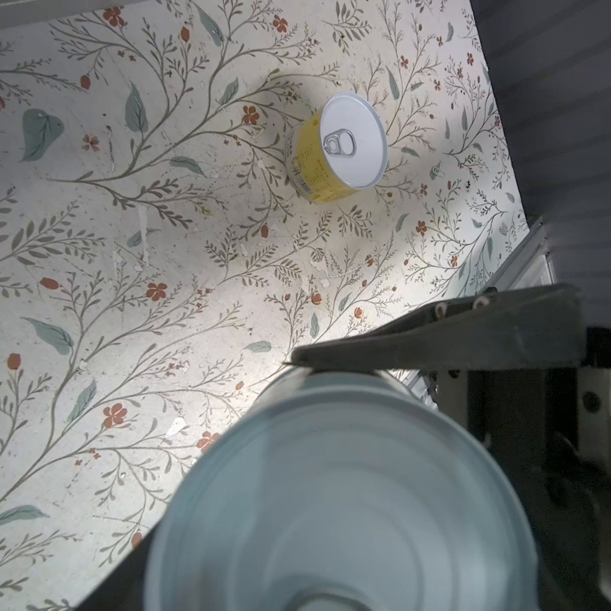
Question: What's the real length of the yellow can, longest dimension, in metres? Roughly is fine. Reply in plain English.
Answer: About 0.10 meters, I think.

